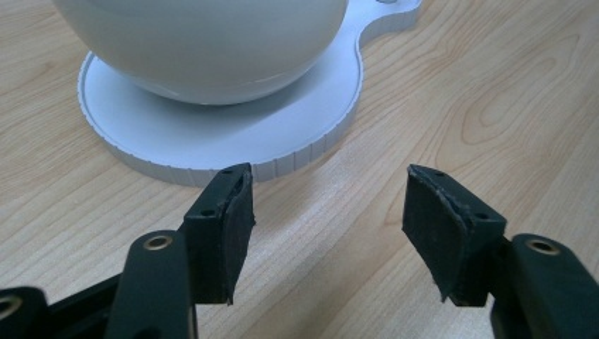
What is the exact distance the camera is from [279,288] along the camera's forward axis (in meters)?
0.129

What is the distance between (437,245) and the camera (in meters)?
0.081

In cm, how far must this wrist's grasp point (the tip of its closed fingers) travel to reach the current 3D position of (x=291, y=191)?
4.4

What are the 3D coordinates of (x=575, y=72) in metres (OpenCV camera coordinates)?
(0.200, -0.070, 0.220)

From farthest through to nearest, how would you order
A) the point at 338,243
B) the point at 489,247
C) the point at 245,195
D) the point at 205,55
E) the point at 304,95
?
the point at 304,95, the point at 338,243, the point at 205,55, the point at 245,195, the point at 489,247

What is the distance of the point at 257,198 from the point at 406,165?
8.2 centimetres

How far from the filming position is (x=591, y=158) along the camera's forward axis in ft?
0.577

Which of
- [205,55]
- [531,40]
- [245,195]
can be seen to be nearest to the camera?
[245,195]

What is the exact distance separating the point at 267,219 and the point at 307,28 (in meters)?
0.087

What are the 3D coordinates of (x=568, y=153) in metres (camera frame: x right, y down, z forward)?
(0.157, -0.010, 0.177)

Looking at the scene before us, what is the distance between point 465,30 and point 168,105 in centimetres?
23.2

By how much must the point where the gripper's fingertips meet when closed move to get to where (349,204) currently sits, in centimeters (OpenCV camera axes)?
(1.5, 1.0, 3.9)

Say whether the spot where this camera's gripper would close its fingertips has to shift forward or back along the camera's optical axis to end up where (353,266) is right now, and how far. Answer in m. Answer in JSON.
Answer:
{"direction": "forward", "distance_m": 0.022}

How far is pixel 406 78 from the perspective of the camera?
0.684 ft

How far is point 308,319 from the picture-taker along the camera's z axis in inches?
4.84

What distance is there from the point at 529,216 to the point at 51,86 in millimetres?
282

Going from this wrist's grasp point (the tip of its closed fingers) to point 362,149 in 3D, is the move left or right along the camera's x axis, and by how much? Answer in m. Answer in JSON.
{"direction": "right", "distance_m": 0.026}

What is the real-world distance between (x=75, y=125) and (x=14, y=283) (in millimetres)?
87

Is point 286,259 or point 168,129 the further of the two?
point 168,129

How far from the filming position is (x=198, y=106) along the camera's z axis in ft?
0.552

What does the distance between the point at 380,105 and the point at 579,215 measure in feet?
0.387

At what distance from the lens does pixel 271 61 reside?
0.430 feet

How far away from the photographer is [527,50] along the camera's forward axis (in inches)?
9.20

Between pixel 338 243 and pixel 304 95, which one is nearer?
pixel 338 243

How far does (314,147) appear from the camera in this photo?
0.161m

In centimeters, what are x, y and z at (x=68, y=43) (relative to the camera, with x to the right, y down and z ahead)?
(-16.2, -8.9, 21.3)

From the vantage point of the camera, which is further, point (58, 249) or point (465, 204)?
point (58, 249)
